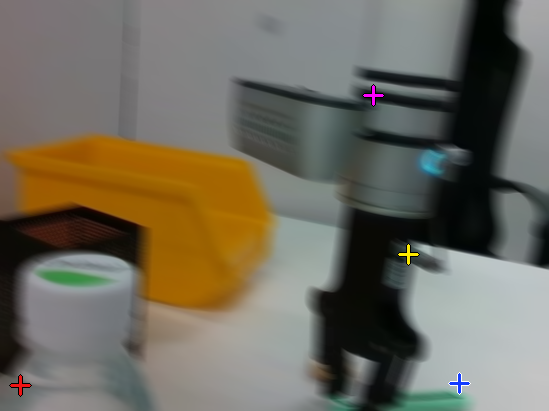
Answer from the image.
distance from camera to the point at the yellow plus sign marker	15 inches
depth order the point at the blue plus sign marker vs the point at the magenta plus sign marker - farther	the point at the blue plus sign marker
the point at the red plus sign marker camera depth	7 inches
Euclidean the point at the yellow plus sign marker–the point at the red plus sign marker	10 inches
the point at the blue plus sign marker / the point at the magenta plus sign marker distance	10 inches
